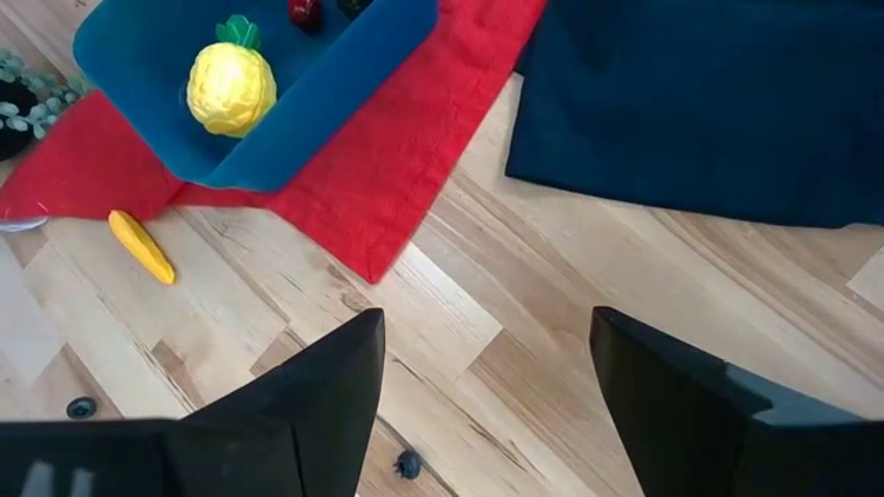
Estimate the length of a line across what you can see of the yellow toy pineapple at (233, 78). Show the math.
Real span ≈ 5.4 cm
Edge pixels: (194, 118), (259, 52)
Span in the image = √((259 − 194)² + (118 − 52)²) = 93 px
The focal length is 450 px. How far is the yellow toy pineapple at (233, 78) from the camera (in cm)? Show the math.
Depth = focal length × real span ÷ span in the image = 450 × 5.4 ÷ 93 = 26.1 cm
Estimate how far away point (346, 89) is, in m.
0.255
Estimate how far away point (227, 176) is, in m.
0.235
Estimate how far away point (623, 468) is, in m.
0.234
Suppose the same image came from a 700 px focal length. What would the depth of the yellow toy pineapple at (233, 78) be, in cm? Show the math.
Depth = focal length × real span ÷ span in the image = 700 × 5.4 ÷ 93 = 40.6 cm
